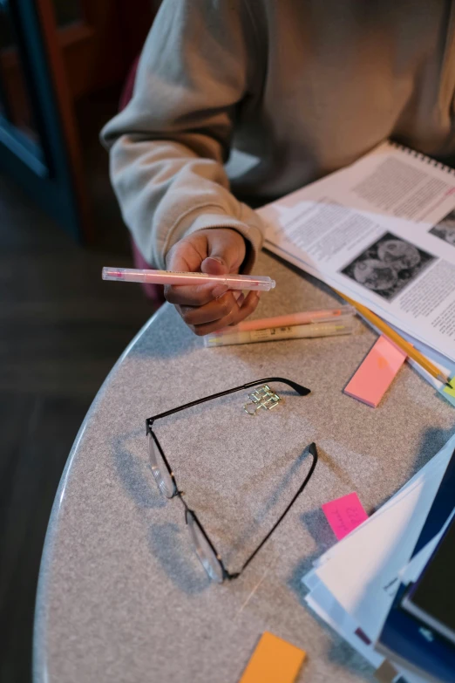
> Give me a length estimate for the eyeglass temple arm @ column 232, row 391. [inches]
I make the eyeglass temple arm @ column 232, row 391 about 5.3 inches.
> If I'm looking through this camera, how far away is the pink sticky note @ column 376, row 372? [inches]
The camera is 25.4 inches from the pink sticky note @ column 376, row 372.
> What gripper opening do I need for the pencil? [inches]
Somewhere near 0.3 inches.
